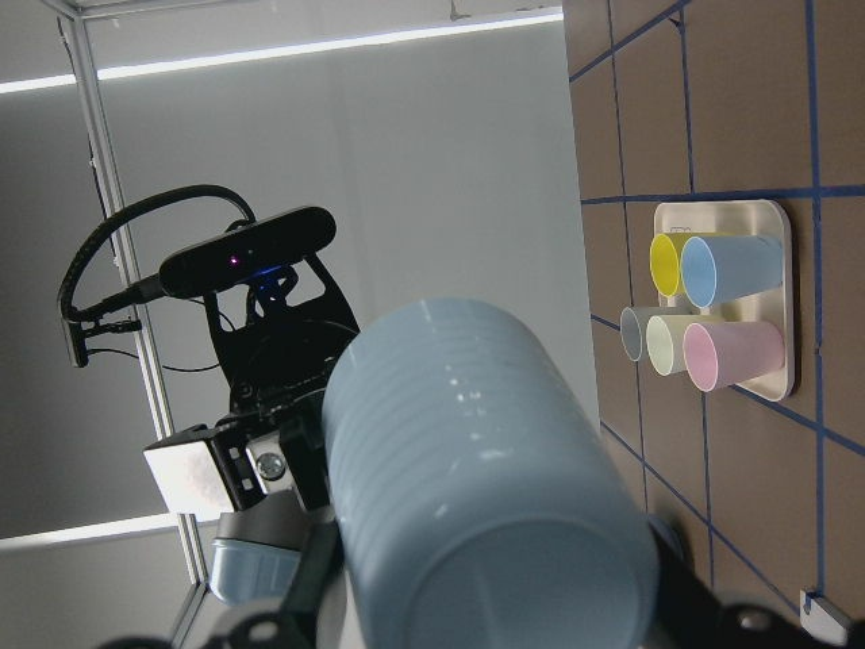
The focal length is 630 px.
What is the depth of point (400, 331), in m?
0.157
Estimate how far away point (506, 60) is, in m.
2.148
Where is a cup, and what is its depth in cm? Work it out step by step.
Pixel: (725, 352)
Edges: (732, 323), (735, 383)
Span in the image = sqrt((735 - 732)^2 + (383 - 323)^2) = 60 px
Physical span: about 6.6 cm
Depth = focal length * physical span / span in the image = 630 * 6.6 / 60 = 69.3 cm
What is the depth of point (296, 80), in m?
2.138
